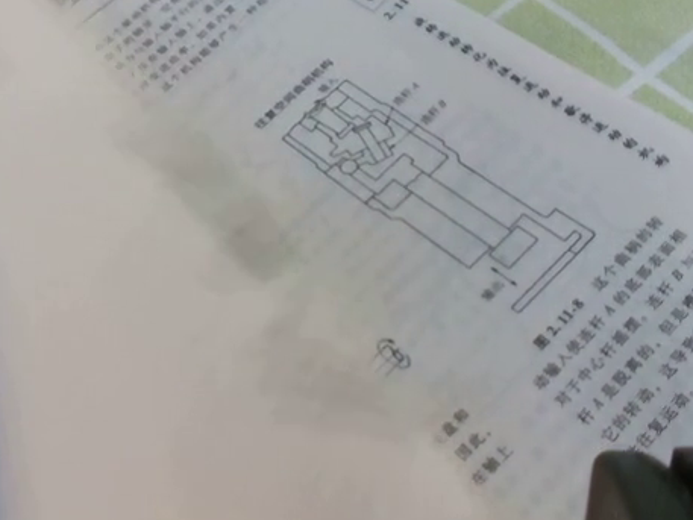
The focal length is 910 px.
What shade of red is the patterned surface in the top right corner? It's green, not red.
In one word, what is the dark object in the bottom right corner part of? Gripper
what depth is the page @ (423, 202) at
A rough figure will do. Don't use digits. Twenty-two centimetres.
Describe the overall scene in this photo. An open book with Chinese text and a line drawing of a mechanism is seen at a tilted angle, with a blurry pale area on the left. A green surface with white lines shows in the top right, and a dark gripper tip pokes in at the bottom right.
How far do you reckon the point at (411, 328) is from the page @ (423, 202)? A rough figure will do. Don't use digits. Three centimetres.
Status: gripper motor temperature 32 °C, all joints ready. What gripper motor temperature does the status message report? The gripper motor temperature is 32 °C.
